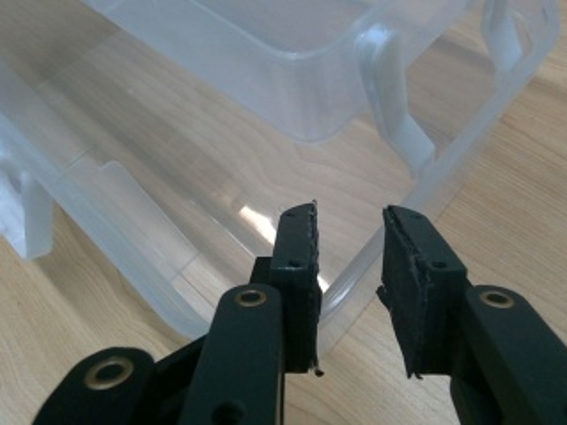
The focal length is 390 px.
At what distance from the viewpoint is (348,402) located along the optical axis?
17.9cm

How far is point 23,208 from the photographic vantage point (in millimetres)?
168

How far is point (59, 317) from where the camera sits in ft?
0.73

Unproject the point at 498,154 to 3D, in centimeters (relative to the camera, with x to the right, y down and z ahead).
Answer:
(13.5, -3.6, 23.0)

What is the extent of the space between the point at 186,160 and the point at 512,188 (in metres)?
0.21

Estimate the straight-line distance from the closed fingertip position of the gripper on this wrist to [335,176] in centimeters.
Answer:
13.4

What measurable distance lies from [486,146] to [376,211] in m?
0.09

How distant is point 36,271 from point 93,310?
0.159ft

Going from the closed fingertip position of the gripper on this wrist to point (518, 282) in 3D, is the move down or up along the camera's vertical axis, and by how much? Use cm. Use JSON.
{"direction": "down", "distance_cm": 2.8}

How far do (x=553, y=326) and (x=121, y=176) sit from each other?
269mm

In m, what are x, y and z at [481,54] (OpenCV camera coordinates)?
(0.147, -0.118, 0.274)

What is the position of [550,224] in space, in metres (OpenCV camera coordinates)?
(0.151, 0.006, 0.205)

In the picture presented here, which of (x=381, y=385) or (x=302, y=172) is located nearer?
(x=381, y=385)

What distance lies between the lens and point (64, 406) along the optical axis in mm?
54

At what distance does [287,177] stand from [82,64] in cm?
21.3

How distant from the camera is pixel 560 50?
264mm

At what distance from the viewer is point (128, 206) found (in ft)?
0.83

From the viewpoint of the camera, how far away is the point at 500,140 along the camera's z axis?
235mm

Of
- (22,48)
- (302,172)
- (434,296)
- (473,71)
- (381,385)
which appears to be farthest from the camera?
(22,48)

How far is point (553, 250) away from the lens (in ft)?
0.65

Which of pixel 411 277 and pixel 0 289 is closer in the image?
pixel 411 277

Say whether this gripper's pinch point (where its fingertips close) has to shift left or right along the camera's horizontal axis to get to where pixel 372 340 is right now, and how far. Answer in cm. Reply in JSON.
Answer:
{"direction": "right", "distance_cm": 2.7}

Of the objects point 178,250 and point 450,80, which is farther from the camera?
point 450,80

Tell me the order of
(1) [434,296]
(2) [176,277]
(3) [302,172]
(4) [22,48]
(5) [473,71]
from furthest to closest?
(4) [22,48] > (5) [473,71] > (3) [302,172] > (2) [176,277] > (1) [434,296]

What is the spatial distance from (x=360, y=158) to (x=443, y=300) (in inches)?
7.10

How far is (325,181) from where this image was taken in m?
0.24

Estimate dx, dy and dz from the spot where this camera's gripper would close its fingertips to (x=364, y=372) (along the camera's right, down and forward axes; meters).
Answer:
(0.021, 0.070, 0.073)
